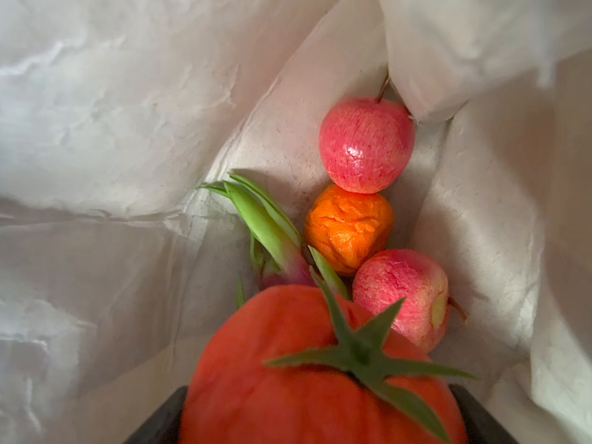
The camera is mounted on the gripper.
**Question:** Kindly provide the distance between pixel (578, 330) and the tomato at (322, 392). Measure in centimetres. Format: JSON
**Answer:** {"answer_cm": 10.8}

**Question:** Let me know the depth of pixel (189, 201). Measure in centimetres. Format: JSON
**Answer:** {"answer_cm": 20.6}

**Question:** Estimate the distance from the camera to the tomato at (322, 392). Measure in centimetres. Format: JSON
**Answer:** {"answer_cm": 6.6}

**Question:** what is distance between pixel (77, 85) and pixel (508, 436)
Measure in centimetres. Format: JSON
**Answer:** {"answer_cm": 14.5}

**Question:** Estimate depth: pixel (508, 436). Measure in centimetres. Format: JSON
**Answer:** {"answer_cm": 6.8}

**Question:** What is the distance between the camera and pixel (578, 330)? Measure in centimetres. Format: JSON
**Answer:** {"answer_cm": 10.8}

**Question:** Relative to the camera, is pixel (98, 250) nearer than pixel (16, 379)? Format: JSON
**Answer:** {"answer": false}

